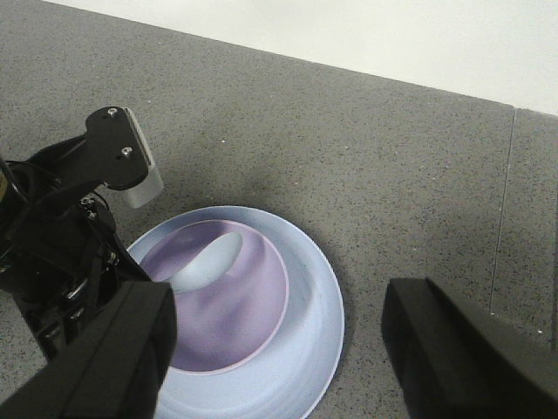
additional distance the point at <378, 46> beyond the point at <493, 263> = 0.14 metres
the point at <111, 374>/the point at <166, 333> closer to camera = The point at <111, 374>
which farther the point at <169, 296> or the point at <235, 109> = The point at <235, 109>
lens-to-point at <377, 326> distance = 0.40 metres
